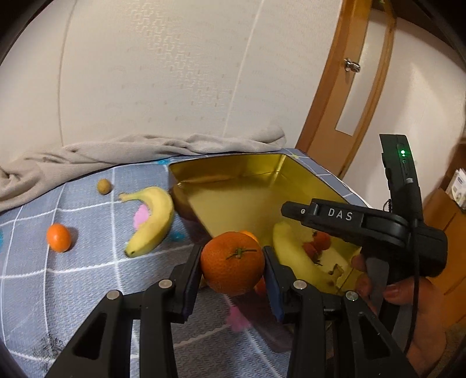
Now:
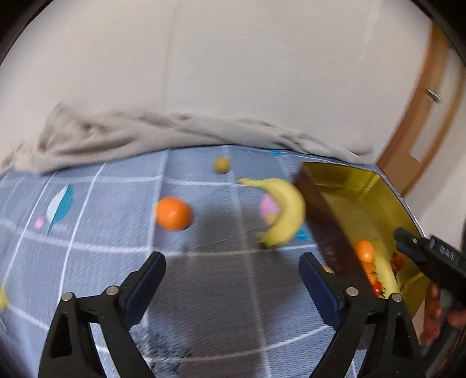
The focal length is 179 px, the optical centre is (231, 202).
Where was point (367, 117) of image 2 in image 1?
[271, 102]
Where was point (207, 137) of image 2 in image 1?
[94, 164]
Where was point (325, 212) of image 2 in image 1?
[188, 208]
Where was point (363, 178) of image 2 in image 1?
[270, 163]
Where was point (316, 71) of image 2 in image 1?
[195, 70]
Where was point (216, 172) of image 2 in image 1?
[100, 194]
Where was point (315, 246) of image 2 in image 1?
[192, 245]
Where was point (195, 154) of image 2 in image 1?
[86, 182]
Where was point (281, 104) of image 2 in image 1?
[164, 113]
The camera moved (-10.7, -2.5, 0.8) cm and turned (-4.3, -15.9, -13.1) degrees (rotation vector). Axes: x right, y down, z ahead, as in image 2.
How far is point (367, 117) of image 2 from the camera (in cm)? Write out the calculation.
Match in image 1: (271, 102)
Lens distortion: too large to triangulate
Depth by eye ≈ 37.6 cm
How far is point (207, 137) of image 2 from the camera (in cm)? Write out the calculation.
Match in image 1: (94, 164)
Lens distortion: too large to triangulate
Depth by eye ≈ 29.3 cm
